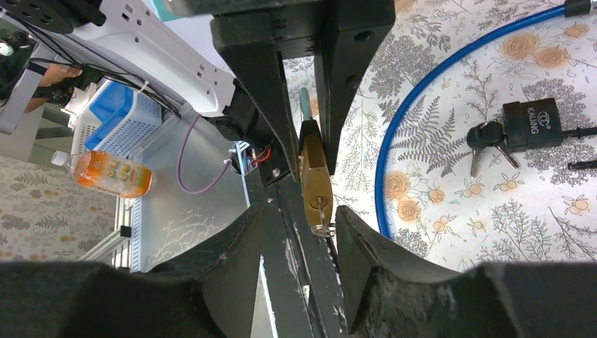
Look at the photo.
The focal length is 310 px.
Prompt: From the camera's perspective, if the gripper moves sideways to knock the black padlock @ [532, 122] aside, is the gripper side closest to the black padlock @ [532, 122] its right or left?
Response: Right

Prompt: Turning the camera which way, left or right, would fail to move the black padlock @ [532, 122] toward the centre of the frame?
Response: Left

